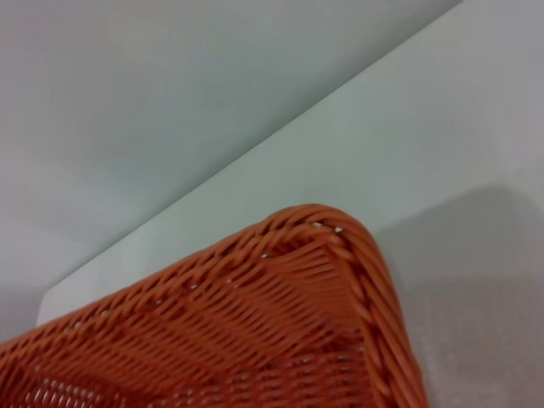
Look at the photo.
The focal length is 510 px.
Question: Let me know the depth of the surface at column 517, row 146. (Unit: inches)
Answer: 11.6 in

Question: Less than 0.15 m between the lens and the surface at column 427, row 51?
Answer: no

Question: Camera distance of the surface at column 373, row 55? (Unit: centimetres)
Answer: 41.0 cm

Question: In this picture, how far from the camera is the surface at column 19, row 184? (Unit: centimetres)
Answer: 51.7 cm

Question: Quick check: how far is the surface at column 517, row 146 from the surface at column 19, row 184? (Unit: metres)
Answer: 0.452 m

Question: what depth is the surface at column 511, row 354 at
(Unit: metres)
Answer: 0.260 m

